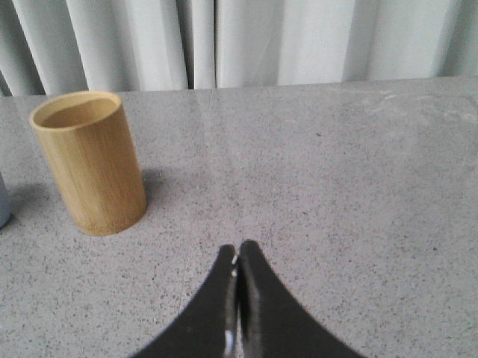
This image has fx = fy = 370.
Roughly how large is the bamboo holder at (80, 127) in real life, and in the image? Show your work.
Actual size ≈ 14.6 cm
Opposite edges: (68, 94), (125, 227)
Apparent size = √((125 - 68)² + (227 - 94)²) = 145 px
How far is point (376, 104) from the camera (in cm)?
60.4
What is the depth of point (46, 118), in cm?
35.2
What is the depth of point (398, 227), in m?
0.374
